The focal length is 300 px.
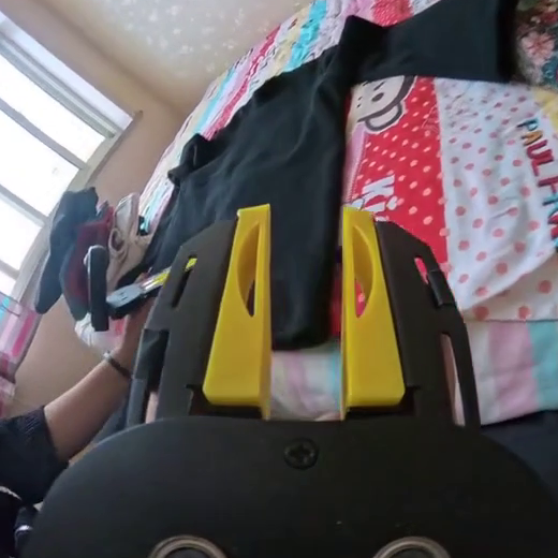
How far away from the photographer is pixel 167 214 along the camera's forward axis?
955 mm

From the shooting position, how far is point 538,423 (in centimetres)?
15.0

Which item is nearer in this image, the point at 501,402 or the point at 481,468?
the point at 481,468

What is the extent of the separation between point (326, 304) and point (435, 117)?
0.878ft

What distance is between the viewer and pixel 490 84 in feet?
0.85

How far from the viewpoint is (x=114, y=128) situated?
2.02m

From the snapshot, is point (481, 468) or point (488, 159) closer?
point (481, 468)

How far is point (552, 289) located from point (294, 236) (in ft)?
0.94

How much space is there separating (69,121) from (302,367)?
2655 mm

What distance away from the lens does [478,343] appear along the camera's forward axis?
187 millimetres

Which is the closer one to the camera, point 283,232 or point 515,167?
point 515,167

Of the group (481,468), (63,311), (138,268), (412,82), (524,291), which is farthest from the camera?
(63,311)

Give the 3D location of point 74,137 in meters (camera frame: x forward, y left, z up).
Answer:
(1.896, 1.655, 1.027)

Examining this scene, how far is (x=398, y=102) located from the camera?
36.7cm

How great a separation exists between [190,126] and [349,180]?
1.49 metres

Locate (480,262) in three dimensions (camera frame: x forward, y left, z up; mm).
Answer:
(201, -156, 7)

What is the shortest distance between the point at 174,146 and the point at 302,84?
3.770 ft

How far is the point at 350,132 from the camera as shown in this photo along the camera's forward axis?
0.43 meters

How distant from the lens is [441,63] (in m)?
0.31

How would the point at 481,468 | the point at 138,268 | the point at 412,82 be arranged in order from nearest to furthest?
the point at 481,468, the point at 412,82, the point at 138,268

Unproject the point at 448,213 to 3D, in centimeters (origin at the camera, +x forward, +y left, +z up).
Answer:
(24.2, -15.5, 5.6)

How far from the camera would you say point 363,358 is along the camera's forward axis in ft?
0.23

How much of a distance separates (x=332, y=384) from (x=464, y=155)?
26.3 cm
